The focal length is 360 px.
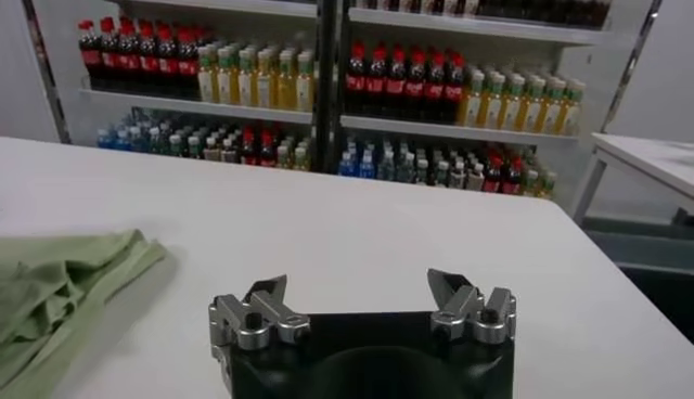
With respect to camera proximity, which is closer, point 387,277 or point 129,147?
point 387,277

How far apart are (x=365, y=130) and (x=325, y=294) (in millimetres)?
1238

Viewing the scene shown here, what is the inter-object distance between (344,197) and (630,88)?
1.95m

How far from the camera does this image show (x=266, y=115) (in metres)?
1.33

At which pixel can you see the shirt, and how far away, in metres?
(65, 277), 0.369 metres

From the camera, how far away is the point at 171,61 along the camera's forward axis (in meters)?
1.29

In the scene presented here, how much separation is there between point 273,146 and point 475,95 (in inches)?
31.02

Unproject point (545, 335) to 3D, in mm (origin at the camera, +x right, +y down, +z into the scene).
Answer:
(205, 136, 371)

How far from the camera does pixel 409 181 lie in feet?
4.70

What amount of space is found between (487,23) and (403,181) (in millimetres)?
618

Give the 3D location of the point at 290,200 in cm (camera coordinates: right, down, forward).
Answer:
(-9.6, -0.8, 57.5)

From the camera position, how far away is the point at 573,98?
4.228 ft

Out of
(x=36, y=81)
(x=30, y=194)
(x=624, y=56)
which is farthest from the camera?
(x=36, y=81)

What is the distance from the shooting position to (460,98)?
1.31 m

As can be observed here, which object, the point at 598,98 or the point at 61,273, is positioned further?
the point at 598,98

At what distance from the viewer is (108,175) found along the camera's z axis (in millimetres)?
593

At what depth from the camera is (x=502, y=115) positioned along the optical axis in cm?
132.6

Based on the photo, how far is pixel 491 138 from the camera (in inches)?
52.75
